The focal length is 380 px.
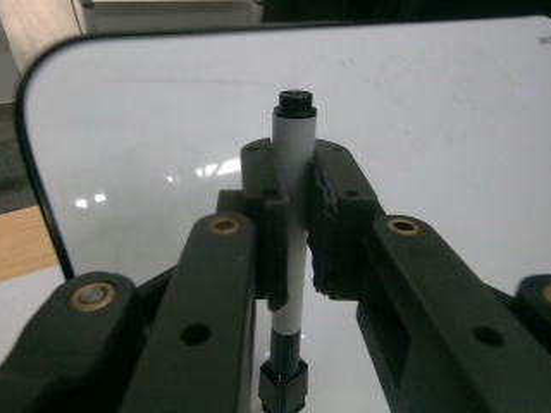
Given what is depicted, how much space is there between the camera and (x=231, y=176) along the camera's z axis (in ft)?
0.525

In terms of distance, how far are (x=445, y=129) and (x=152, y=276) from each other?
0.191 metres

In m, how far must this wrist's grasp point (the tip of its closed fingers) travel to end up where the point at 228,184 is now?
0.056

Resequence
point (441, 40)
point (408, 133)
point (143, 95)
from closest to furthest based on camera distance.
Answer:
point (143, 95) → point (408, 133) → point (441, 40)

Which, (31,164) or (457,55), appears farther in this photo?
(457,55)

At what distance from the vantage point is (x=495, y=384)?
4.7 centimetres

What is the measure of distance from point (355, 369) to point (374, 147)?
11.3 centimetres

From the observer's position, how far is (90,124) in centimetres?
13.5

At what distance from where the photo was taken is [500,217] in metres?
0.247

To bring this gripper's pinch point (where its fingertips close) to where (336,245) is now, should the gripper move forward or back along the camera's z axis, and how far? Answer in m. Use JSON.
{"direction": "back", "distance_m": 0.019}

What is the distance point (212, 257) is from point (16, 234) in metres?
0.382

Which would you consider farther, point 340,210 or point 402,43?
point 402,43

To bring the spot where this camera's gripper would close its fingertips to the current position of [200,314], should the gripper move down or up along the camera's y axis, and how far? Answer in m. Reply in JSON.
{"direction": "down", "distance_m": 0.021}

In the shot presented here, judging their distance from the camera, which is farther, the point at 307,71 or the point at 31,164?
the point at 307,71

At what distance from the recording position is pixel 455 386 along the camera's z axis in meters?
0.051

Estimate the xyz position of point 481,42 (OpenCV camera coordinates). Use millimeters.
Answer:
(142, -113, 259)

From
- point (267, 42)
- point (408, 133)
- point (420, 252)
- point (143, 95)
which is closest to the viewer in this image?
point (420, 252)

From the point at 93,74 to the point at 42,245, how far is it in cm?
28.7

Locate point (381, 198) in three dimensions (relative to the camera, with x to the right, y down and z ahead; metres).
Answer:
(0.056, -0.004, 0.199)

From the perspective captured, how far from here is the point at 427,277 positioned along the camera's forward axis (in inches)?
2.59

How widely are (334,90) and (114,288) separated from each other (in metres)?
0.159

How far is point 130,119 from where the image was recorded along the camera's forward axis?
0.142 metres

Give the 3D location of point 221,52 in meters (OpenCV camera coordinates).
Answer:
(-0.024, -0.068, 0.163)

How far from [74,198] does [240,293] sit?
0.313 ft

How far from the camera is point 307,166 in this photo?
0.342 ft

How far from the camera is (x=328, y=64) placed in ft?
0.630

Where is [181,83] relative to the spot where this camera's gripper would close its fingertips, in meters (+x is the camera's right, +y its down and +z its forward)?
(-0.041, -0.046, 0.046)
